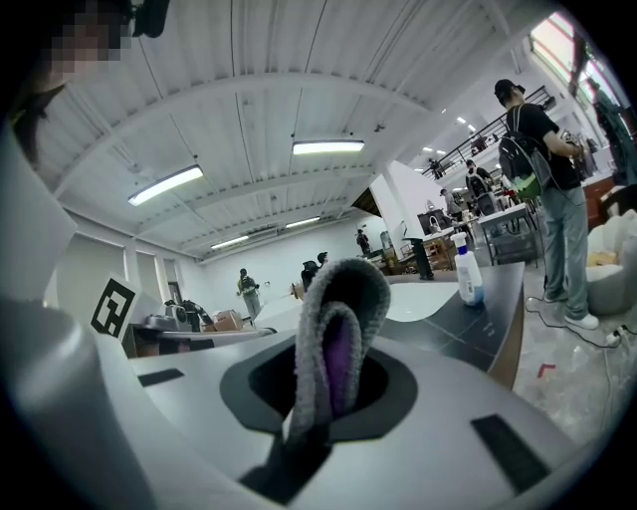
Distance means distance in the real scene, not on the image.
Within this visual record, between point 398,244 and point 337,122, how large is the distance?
325.9cm

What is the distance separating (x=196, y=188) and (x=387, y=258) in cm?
469.1

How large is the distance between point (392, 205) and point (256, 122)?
12.511 feet

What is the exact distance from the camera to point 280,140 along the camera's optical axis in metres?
1.91

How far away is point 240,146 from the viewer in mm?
1714

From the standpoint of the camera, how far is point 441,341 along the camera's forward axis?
0.726 ft

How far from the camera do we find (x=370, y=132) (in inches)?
89.11

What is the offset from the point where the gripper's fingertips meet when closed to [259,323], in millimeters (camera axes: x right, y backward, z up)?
(-886, -1818, -892)

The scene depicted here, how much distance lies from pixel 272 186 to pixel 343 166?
171.3 centimetres

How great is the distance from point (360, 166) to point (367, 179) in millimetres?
558

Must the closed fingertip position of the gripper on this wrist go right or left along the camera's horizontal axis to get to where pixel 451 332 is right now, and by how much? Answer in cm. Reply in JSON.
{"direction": "right", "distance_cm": 26.6}

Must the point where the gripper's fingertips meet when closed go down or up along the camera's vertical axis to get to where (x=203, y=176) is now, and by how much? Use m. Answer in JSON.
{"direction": "up", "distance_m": 1.341}

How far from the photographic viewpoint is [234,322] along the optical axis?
12.120ft

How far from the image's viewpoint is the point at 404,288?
70.5cm

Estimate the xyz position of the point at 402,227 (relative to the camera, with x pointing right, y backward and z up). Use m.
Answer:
(2.242, -3.898, 0.802)

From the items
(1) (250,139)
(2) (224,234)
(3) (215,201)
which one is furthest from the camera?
(2) (224,234)

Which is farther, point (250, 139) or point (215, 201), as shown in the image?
point (215, 201)

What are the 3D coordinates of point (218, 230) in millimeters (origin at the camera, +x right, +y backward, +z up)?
(-3099, -3918, 760)

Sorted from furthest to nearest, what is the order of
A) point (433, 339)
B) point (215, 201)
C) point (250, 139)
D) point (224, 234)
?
1. point (224, 234)
2. point (215, 201)
3. point (250, 139)
4. point (433, 339)

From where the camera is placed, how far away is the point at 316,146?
190.8 cm

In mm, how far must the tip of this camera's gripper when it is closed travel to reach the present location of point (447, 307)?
406

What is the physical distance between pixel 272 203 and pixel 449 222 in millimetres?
4531

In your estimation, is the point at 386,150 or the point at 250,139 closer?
the point at 250,139

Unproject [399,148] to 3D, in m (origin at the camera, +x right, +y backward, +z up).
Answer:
(1.619, -2.570, 2.261)

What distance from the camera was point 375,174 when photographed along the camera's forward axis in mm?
3507

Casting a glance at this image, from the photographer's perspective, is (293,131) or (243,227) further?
(243,227)

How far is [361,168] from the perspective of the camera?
11.119 ft
